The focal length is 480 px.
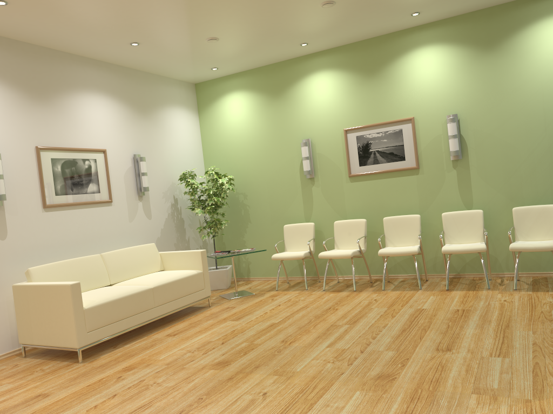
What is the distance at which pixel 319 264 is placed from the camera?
284 inches

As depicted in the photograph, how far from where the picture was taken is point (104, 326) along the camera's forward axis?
4670 mm

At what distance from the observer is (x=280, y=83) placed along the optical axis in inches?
287

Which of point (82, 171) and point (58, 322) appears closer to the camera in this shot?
point (58, 322)

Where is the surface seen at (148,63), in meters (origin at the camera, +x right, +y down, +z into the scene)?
(-1.78, -1.99, 6.65)

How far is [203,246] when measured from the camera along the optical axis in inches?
310

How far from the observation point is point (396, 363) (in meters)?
3.55

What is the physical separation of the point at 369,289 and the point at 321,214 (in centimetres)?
147

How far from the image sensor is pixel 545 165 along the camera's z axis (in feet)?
18.8

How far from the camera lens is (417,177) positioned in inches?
253

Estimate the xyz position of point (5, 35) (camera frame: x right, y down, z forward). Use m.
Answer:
(-2.88, -1.83, 5.10)

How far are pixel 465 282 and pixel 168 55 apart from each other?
4828 millimetres

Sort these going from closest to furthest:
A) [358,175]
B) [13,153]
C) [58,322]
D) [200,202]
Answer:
[58,322] → [13,153] → [358,175] → [200,202]

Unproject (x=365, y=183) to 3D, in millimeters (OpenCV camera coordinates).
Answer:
(1258, -340, 6782)

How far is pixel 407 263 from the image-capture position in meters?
6.58

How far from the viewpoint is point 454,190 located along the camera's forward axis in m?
6.23

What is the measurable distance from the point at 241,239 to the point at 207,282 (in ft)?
5.76

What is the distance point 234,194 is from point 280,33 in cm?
280

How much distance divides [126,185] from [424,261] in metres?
4.08

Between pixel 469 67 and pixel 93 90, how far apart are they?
478 cm

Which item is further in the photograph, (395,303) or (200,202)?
(200,202)

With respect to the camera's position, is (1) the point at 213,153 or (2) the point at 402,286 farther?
(1) the point at 213,153

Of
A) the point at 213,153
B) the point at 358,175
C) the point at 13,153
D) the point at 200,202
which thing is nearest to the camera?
the point at 13,153
